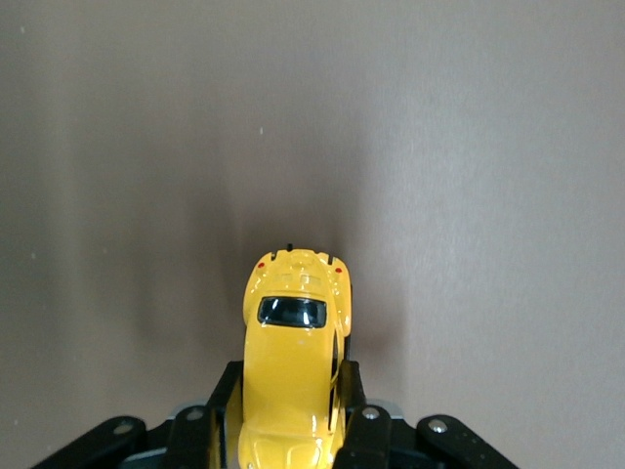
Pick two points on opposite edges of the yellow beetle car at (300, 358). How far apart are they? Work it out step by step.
Real size ≈ 3.9 cm
Opposite edges: (244, 356), (342, 360)
Size in the image = √((342 - 244)² + (360 - 356)²) = 98 px
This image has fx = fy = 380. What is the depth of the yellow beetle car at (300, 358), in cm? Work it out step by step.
Depth = focal length × real size / size in the image = 380 × 3.9 / 98 = 15.1 cm
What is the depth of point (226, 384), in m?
0.140
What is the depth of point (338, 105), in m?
0.164
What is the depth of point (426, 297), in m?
0.170
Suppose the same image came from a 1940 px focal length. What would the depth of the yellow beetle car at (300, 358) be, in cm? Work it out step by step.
Depth = focal length × real size / size in the image = 1940 × 3.9 / 98 = 77.2 cm
